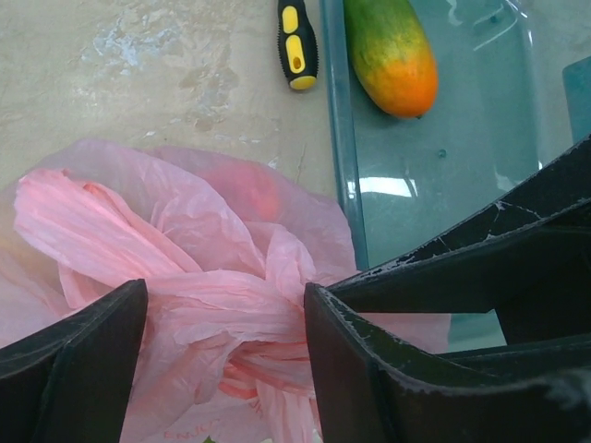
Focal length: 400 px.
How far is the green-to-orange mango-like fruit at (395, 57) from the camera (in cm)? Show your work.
Actual span ≈ 5.8 cm
Edges: (351, 62), (433, 53)
Span in pixels = √((433 − 351)² + (62 − 53)²) = 82 px
Depth = focal length × actual span ÷ span in pixels = 400 × 5.8 ÷ 82 = 28.3 cm
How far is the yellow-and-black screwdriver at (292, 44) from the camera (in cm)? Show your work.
Actual span ≈ 3.0 cm
Edges: (278, 46), (316, 42)
Span in pixels = √((316 − 278)² + (46 − 42)²) = 38 px
Depth = focal length × actual span ÷ span in pixels = 400 × 3.0 ÷ 38 = 31.6 cm
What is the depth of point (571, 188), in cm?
11.3
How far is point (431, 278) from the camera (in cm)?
13.6
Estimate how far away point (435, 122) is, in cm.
34.7
